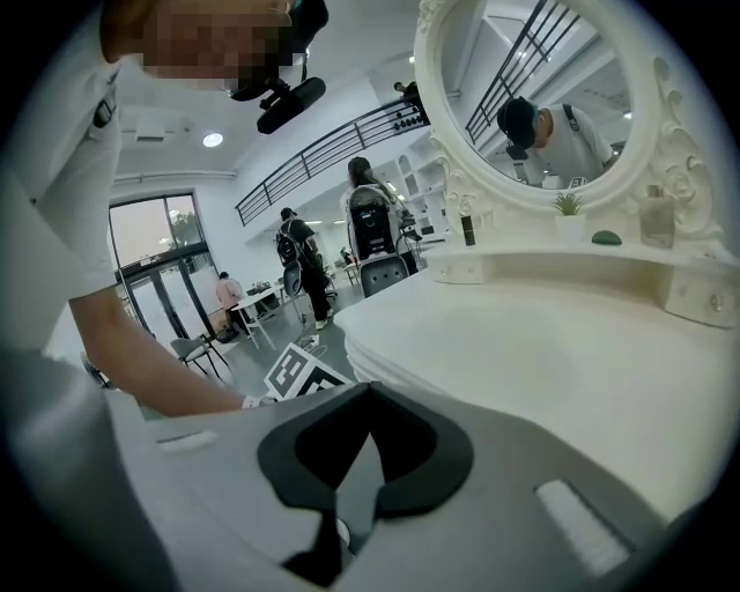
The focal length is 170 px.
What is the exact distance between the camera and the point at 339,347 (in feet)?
5.980

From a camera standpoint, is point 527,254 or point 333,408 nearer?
point 333,408

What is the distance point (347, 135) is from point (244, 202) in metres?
3.642

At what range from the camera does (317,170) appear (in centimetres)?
347.2

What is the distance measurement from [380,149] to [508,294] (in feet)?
12.997

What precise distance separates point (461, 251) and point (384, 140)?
153.59 inches

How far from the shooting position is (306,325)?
2705 mm

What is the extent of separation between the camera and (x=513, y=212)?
31.7 centimetres

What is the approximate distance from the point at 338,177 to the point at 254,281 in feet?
12.619

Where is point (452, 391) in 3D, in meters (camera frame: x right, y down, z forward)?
(0.096, 0.110, 0.174)

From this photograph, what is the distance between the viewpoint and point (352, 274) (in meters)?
4.509

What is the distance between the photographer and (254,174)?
3874mm

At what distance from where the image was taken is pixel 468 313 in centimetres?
30.4

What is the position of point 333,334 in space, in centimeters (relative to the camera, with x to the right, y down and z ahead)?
(-43.7, 48.9, 212.8)

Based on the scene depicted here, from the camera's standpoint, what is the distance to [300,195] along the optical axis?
3.769 m

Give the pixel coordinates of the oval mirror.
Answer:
(545, 94)

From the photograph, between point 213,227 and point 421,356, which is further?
point 213,227

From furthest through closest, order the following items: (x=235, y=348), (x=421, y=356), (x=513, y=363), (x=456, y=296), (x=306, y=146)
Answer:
(x=306, y=146), (x=235, y=348), (x=456, y=296), (x=421, y=356), (x=513, y=363)
